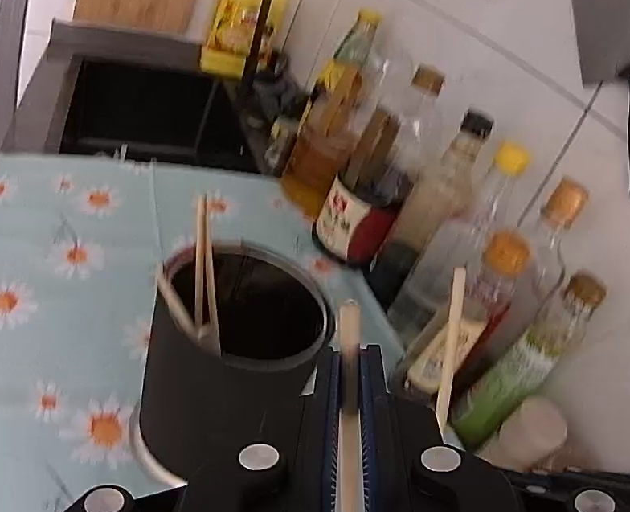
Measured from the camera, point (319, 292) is 31.7 cm away.
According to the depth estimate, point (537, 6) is 44.9 cm from the camera.
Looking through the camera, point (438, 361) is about 43.4 cm away.
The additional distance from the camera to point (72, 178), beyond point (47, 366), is 20.1 cm.
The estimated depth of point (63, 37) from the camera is 87.2 cm.
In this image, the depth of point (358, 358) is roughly 12.1 cm.
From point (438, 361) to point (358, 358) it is 33.6 cm.
